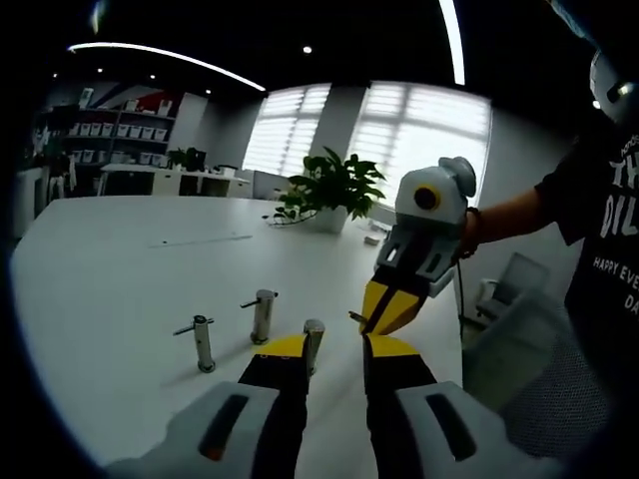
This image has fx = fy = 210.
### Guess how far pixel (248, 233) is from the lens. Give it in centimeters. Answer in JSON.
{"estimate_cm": 60.2}

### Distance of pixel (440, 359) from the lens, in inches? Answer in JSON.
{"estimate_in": 10.1}

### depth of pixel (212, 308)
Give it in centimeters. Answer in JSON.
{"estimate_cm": 24.5}

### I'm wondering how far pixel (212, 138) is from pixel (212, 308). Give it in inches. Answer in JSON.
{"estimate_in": 237.4}

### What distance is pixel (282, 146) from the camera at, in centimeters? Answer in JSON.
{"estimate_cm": 357.4}

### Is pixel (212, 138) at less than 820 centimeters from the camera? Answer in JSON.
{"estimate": true}

